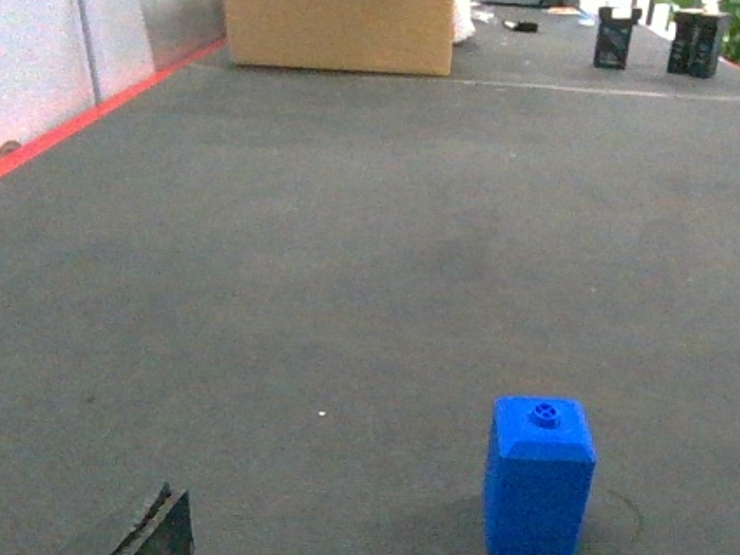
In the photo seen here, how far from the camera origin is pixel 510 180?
89.1cm

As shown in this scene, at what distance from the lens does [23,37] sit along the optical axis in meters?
1.008

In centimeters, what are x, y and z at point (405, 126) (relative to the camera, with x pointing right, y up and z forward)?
(5.6, 23.2, 110.9)

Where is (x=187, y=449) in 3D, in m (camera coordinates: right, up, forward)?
(-0.108, -0.103, 0.420)

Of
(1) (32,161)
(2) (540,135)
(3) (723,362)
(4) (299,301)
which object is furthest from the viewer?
(2) (540,135)

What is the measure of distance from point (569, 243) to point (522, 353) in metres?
0.234

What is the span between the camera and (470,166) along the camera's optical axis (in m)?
0.933

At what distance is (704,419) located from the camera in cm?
44.4

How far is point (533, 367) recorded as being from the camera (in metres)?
0.502

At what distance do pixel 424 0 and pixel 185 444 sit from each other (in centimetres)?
119.4

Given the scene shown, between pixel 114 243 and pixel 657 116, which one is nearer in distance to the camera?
pixel 114 243

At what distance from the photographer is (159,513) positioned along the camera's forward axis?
0.092 meters

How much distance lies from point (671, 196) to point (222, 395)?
63.0 cm

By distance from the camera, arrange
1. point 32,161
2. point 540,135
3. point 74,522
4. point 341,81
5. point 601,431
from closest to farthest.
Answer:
point 74,522, point 601,431, point 32,161, point 540,135, point 341,81

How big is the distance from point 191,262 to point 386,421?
297 mm

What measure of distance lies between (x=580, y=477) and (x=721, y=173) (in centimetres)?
76.8

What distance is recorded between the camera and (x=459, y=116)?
3.858ft

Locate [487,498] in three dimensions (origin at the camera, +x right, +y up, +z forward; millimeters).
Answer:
(60, -114, 351)

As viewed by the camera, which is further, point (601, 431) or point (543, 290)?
point (543, 290)

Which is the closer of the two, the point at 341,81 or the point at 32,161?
the point at 32,161

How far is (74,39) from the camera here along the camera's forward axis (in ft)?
3.714

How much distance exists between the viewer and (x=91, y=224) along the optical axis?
0.744 m

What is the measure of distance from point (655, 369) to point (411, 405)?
7.42 inches
